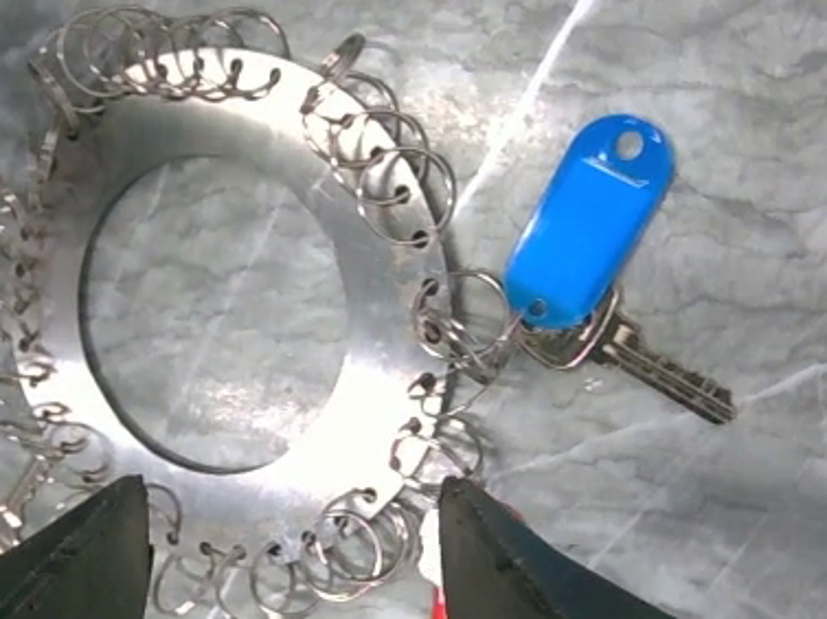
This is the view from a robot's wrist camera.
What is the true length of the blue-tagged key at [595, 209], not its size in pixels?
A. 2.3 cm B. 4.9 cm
B
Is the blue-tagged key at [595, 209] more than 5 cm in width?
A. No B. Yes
A
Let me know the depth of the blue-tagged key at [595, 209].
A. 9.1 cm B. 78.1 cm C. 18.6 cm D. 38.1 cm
C
